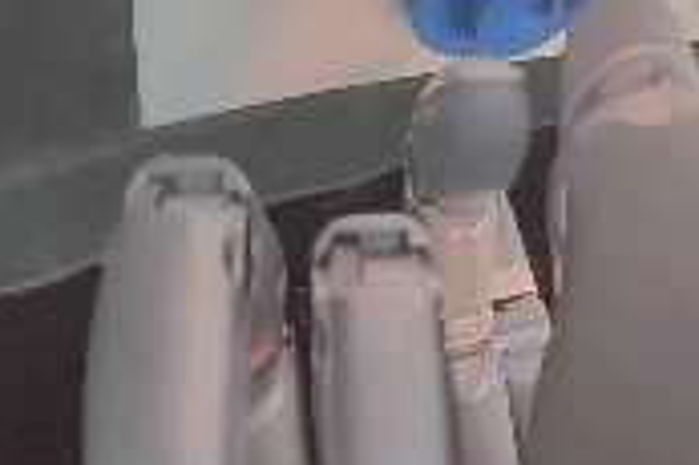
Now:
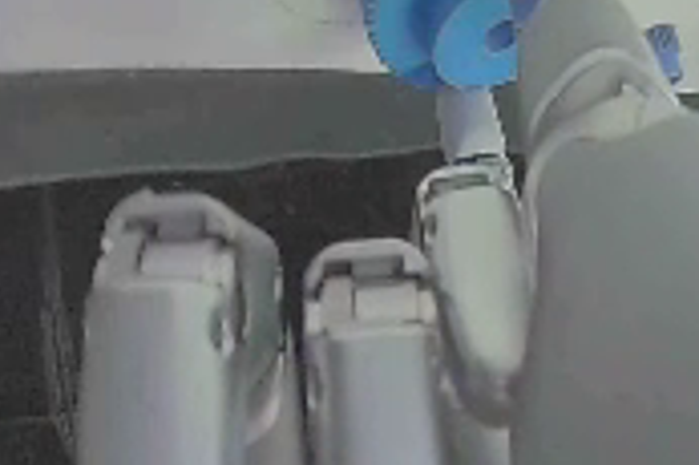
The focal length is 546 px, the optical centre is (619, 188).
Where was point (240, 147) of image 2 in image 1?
[363, 160]
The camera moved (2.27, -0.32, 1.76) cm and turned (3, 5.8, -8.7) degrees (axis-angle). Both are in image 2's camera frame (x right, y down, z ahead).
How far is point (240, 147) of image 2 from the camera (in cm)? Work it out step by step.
Match in image 1: (363, 160)
Lens distortion: too large to triangulate
Depth by eye ≈ 18.1 cm
